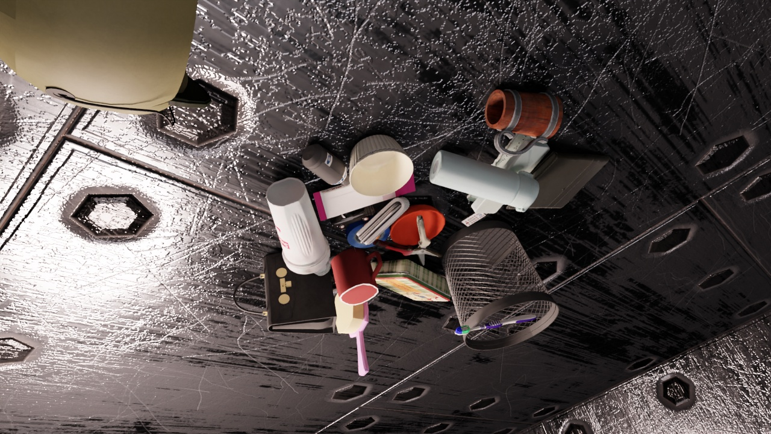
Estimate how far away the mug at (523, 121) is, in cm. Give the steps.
Edges: (485, 117), (562, 117)
Actual size ≈ 13.5 cm
Apparent size = 562 − 485 = 77 px
Focal length ≈ 550 px
Depth = focal length × actual size ÷ apparent size = 550 × 13.5 ÷ 77 = 96.4 cm
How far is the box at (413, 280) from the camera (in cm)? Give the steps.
Edges: (381, 267), (450, 297)
Actual size ≈ 18.0 cm
Apparent size = √((450 − 381)² + (297 − 267)²) = 75 px
Depth = focal length × actual size ÷ apparent size = 550 × 18.0 ÷ 75 = 132.0 cm
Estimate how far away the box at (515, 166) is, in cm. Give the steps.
Edges: (532, 138), (474, 211)
Actual size ≈ 19.1 cm
Apparent size = √((532 − 474)² + (211 − 138)²) = 93 px
Depth = focal length × actual size ÷ apparent size = 550 × 19.1 ÷ 93 = 113.0 cm
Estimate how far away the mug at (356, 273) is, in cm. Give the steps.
Edges: (354, 248), (354, 306)
Actual size ≈ 12.8 cm
Apparent size = 306 − 248 = 58 px
Depth = focal length × actual size ÷ apparent size = 550 × 12.8 ÷ 58 = 121.4 cm
